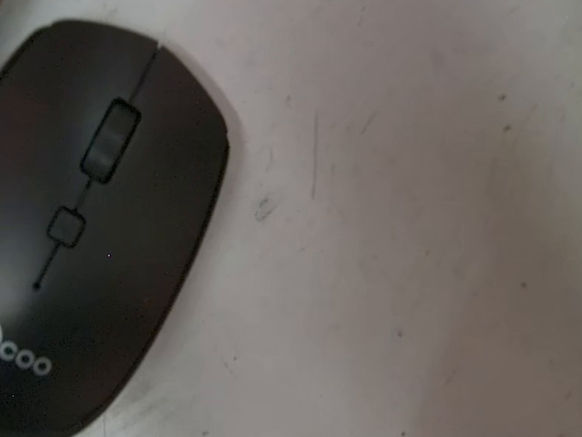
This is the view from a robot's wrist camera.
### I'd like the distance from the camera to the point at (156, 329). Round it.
Maybe 11 cm.

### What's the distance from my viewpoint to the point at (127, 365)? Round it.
10 cm or so.

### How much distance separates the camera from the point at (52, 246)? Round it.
Roughly 9 cm from the viewpoint.

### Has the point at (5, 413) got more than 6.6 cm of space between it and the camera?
yes

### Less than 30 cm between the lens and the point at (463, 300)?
yes

